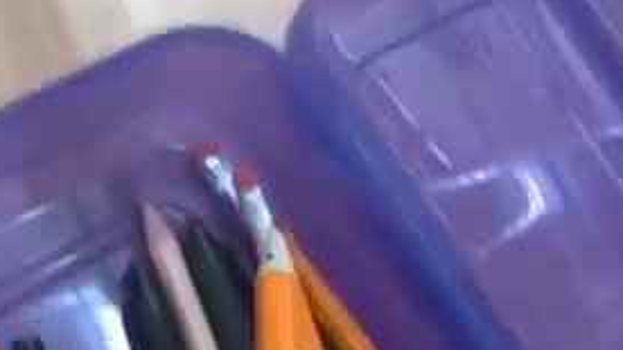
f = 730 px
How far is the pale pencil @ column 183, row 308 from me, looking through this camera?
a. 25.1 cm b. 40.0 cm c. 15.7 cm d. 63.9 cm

c.

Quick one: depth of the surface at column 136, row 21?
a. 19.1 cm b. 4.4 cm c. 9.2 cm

a.

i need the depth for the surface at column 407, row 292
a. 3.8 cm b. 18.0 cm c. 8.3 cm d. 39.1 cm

b.

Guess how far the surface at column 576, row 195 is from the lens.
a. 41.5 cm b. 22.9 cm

b.

